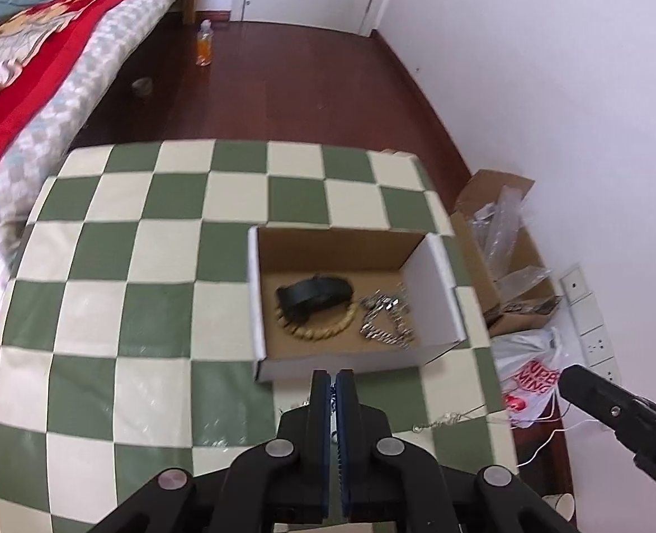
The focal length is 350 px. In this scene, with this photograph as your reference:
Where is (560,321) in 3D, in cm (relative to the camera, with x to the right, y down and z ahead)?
(66.0, 14.5, 80.5)

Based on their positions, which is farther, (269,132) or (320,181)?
(269,132)

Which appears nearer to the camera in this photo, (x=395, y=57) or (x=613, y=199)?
(x=613, y=199)

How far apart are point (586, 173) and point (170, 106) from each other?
1437mm

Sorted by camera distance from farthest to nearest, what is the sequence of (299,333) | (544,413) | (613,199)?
(544,413)
(613,199)
(299,333)

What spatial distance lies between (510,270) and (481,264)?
218 mm

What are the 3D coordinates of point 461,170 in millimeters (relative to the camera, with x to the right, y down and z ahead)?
(532, -390, 1272)

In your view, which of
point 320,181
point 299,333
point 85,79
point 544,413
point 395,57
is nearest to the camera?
point 299,333

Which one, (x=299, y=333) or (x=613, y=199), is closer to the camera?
(x=299, y=333)

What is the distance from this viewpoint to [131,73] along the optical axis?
4.058 feet

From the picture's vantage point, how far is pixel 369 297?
1.221 ft

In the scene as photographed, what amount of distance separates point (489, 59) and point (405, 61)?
0.74 m

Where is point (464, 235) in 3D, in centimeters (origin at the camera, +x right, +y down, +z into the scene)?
(35.9, -8.6, 85.5)

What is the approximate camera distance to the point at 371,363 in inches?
11.54

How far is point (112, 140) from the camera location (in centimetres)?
99.6

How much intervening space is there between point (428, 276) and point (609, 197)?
70.9cm

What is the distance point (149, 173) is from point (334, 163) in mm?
257

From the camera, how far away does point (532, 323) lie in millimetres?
765

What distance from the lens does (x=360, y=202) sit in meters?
0.45

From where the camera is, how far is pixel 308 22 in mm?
1889

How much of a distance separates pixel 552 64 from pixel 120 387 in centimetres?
125.1

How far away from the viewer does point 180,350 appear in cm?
29.4

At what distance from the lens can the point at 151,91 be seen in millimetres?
1187
